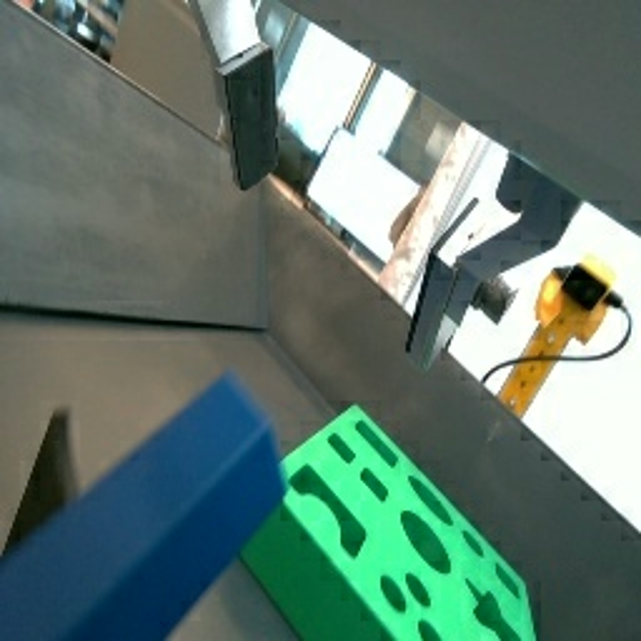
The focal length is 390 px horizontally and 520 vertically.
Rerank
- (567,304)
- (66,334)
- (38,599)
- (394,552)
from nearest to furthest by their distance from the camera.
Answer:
(38,599), (394,552), (66,334), (567,304)

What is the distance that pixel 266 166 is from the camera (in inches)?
6.41

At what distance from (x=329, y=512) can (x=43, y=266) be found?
28.0 centimetres

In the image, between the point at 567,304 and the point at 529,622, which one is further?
the point at 567,304

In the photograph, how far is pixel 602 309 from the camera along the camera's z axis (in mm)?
493

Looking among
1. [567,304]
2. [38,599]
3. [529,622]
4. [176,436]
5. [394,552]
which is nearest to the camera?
[38,599]

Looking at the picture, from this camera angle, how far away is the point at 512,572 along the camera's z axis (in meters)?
0.411

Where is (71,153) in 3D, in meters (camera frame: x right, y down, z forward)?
(-0.228, -0.118, 0.365)

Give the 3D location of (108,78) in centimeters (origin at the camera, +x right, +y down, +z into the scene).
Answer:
(-22.0, -19.5, 41.6)

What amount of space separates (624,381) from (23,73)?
32.00 inches

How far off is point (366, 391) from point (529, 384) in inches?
8.70

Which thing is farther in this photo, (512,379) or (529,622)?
(512,379)

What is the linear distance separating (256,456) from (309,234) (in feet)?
1.627

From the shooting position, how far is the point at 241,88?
139 millimetres

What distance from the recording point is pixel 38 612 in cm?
10.4

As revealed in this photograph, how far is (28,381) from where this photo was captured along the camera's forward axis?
27.3cm

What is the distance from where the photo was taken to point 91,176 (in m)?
0.379

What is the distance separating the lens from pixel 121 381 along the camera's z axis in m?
0.332

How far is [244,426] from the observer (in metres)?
0.144

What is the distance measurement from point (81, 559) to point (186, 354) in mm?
324

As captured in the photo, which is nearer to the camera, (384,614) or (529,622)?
(384,614)

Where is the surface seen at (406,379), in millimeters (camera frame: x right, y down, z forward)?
(128, 61, 536)

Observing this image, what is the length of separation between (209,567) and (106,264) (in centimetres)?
31.7
